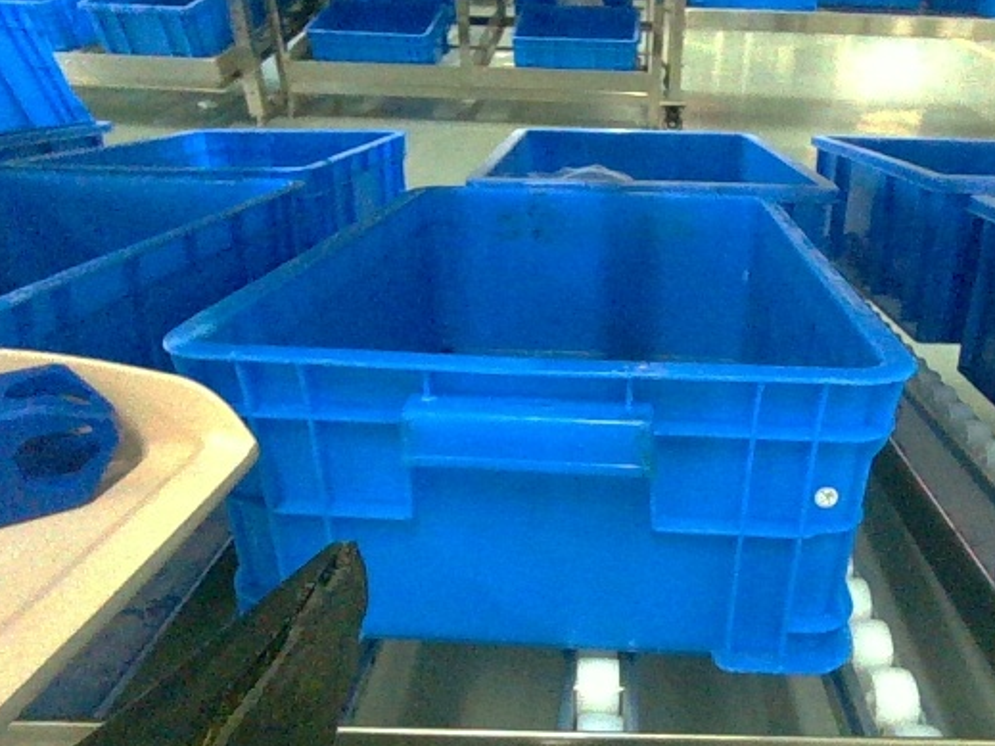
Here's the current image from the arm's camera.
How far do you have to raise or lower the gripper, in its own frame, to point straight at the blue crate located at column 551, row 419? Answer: down 9.2 centimeters
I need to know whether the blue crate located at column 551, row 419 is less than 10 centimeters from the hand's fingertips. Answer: no
